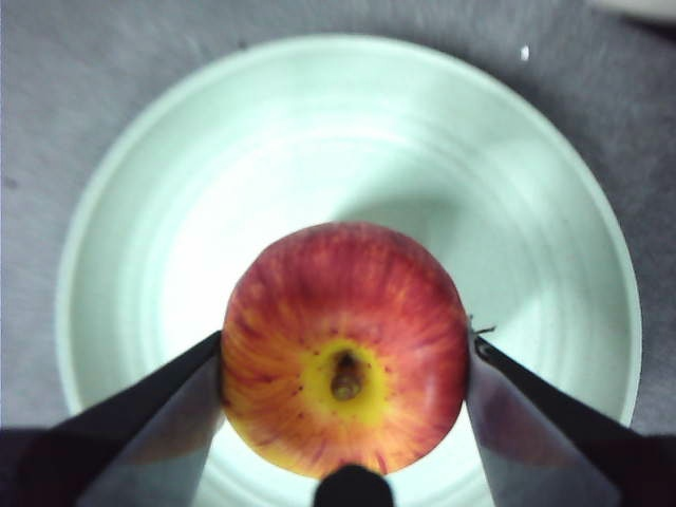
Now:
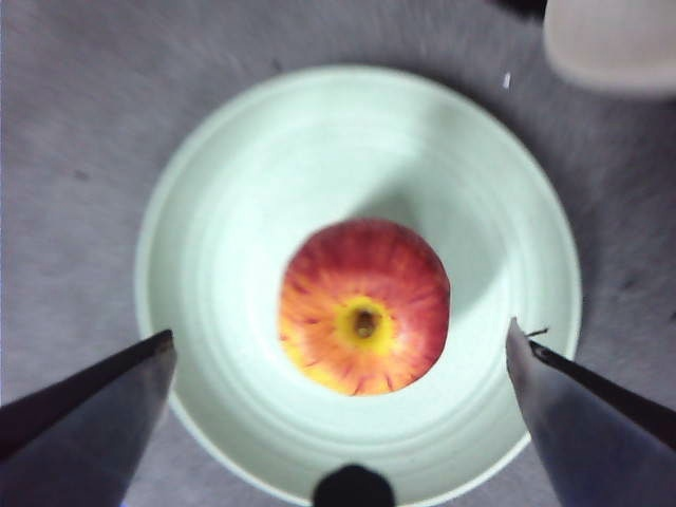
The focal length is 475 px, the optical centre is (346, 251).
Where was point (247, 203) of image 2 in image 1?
[205, 211]
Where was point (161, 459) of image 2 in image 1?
out of view
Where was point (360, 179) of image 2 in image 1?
[346, 178]
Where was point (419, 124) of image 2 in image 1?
[417, 104]
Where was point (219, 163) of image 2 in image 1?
[167, 160]
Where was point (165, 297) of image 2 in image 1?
[100, 331]
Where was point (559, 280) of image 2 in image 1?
[607, 301]
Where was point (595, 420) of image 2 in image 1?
on the gripper
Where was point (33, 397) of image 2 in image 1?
on the gripper
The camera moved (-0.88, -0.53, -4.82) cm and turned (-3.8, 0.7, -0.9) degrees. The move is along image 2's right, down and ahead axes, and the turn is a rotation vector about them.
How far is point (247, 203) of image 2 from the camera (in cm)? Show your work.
Match in image 1: (205, 211)
Lens distortion: small
With the camera's turn undone = (205, 211) rotated by (3.8, -0.7, 0.9) degrees = (198, 177)
Shift in x = 198 - 247 = -49 px
Pixels from centre = 198 - 346 = -148 px
Depth = (focal length * move right - pixels from centre * move ahead) / shift = (475 * (-0.88) - (-148) * (-4.82)) / (-49) = (-418 - 713.36) / (-49) = -1131.36 / (-49) = 23.1 cm
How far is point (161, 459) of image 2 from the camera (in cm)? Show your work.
Match in image 1: out of view, so can't triangulate
Depth by eye: about 26.5 cm
